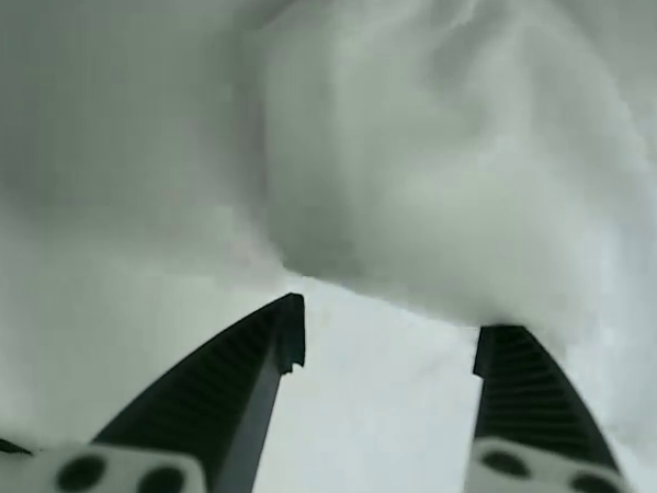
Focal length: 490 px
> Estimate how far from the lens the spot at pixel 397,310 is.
About 134 millimetres from the camera.
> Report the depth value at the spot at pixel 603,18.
Somewhere near 93 millimetres.
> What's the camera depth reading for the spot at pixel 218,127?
Roughly 111 millimetres from the viewpoint.
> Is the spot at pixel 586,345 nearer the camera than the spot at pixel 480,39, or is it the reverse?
The spot at pixel 480,39, I think.
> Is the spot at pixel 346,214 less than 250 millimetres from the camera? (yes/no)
yes
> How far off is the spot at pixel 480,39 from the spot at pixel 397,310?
It's about 69 millimetres.
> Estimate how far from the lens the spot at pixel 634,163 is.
Its depth is about 108 millimetres.
